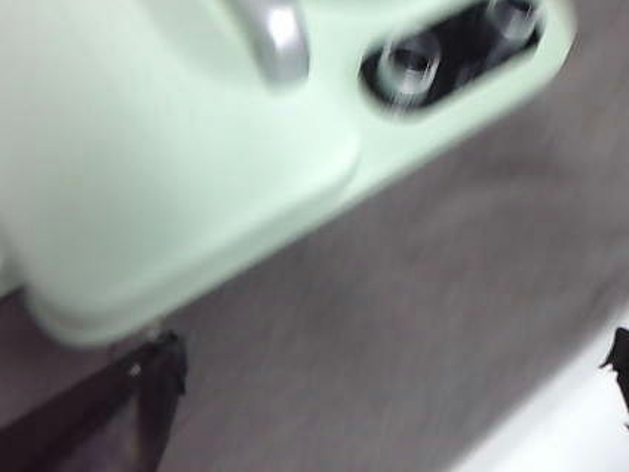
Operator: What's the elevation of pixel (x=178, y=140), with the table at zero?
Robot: about 9.0 cm
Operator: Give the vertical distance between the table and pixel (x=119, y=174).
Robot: about 8.9 cm
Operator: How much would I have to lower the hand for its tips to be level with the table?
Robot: about 26.1 cm
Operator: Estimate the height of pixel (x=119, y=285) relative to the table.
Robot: about 8.7 cm
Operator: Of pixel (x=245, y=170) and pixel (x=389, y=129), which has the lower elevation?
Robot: pixel (x=389, y=129)
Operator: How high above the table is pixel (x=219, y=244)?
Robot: about 8.7 cm
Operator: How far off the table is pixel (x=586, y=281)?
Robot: about 0.0 cm
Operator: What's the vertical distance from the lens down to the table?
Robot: about 38.1 cm
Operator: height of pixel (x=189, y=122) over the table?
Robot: about 9.0 cm
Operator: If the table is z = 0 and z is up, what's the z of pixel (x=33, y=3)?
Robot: about 8.8 cm
